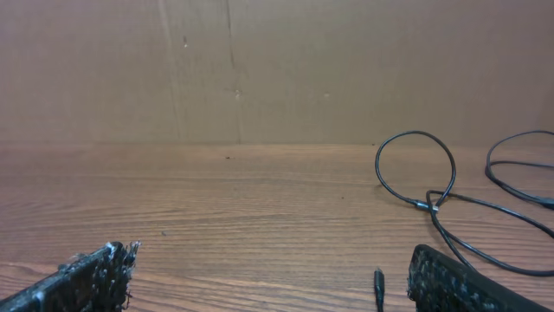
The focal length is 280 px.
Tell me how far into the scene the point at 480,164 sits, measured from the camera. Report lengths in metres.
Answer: approximately 0.511 metres
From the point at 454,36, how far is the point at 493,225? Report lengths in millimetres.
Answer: approximately 344 millimetres
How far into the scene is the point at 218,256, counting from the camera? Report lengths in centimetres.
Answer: approximately 34.2 centimetres
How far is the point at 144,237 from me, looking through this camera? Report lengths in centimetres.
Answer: approximately 37.9 centimetres
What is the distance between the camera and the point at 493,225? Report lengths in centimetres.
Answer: approximately 36.5 centimetres
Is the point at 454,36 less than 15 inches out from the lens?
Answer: no
